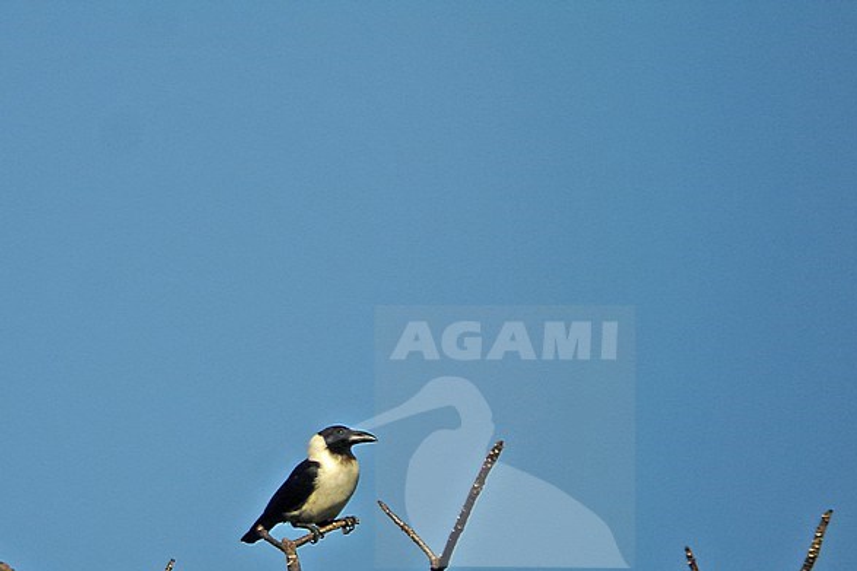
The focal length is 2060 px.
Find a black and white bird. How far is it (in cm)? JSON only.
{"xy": [316, 484], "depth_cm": 392.2}
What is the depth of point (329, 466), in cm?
394.8
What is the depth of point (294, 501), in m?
3.92
